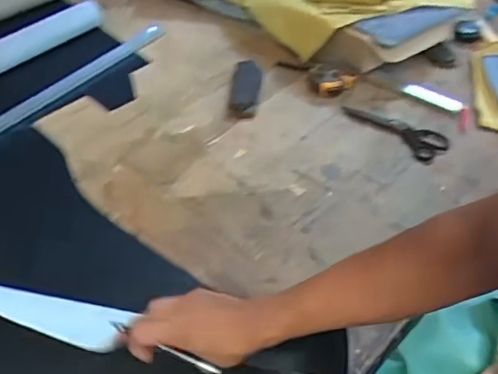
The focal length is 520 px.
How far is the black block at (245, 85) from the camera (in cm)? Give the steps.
Edges: (251, 60), (240, 118)
Actual size parallel to the image plane ≈ 11.6 cm
Size in pixels = √((251 − 240)² + (118 − 60)²) = 59 px
Depth = focal length × actual size ÷ size in pixels = 520 × 11.6 ÷ 59 = 102.2 cm
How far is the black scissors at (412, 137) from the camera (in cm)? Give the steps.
Edges: (342, 112), (449, 148)
Actual size parallel to the image plane ≈ 20.6 cm
Size in pixels = √((449 − 342)² + (148 − 112)²) = 113 px
Depth = focal length × actual size ÷ size in pixels = 520 × 20.6 ÷ 113 = 94.8 cm
